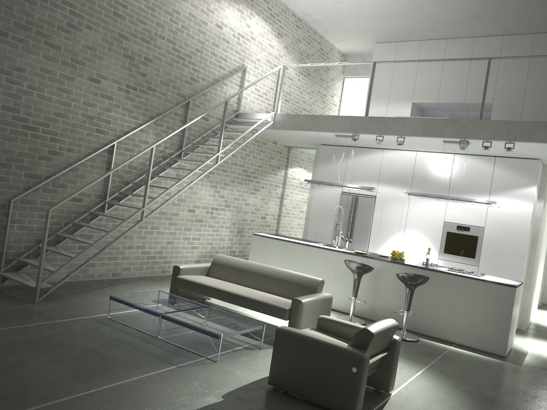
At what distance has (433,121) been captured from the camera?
24.7 feet

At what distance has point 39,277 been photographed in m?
5.56

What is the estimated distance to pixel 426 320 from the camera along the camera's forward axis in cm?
695

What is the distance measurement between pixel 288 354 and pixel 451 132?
16.0 ft

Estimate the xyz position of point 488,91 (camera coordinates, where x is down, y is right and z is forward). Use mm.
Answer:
(-2529, 4769, 10506)

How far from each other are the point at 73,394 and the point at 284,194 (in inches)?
328

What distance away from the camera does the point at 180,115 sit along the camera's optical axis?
8.35 metres

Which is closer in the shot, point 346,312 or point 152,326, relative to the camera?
point 152,326

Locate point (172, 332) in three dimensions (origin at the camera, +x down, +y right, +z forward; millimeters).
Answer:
(1419, -1122, 5277)

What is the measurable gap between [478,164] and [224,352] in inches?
236

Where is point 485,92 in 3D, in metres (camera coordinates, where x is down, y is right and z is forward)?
(-1.70, 3.19, 7.13)

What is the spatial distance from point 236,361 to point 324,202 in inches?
231

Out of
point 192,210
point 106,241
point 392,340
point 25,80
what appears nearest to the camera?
point 392,340

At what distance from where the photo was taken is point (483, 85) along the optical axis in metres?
10.6

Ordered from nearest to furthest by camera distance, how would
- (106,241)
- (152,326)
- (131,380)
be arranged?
(131,380), (152,326), (106,241)

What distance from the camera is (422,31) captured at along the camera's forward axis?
35.7ft

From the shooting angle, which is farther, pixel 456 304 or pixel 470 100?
pixel 470 100

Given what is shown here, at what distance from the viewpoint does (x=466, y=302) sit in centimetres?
667

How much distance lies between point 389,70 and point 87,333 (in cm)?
965

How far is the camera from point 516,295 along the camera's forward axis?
21.4ft

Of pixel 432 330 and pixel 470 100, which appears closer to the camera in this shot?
pixel 432 330

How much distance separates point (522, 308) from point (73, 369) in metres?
7.70

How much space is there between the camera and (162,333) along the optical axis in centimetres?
518
